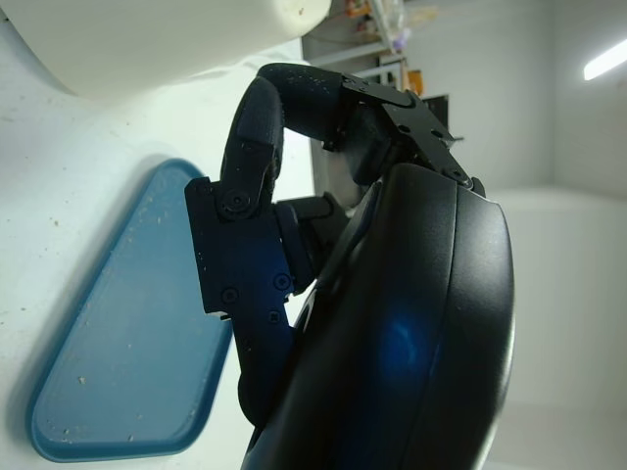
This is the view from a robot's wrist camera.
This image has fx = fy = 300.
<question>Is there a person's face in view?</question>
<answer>No, there isn't.</answer>
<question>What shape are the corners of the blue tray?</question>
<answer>Rounded</answer>
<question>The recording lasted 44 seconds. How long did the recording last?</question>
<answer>The recording lasted 44 seconds.</answer>
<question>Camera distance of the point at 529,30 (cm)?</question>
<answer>~319.1cm</answer>
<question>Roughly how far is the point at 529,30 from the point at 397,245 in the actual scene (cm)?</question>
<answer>~456.4cm</answer>
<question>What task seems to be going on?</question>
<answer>A robot hand seems to be handling things at a table.</answer>
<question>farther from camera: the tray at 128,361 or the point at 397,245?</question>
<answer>The tray at 128,361</answer>
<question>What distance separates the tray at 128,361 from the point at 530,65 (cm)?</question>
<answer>~442.9cm</answer>
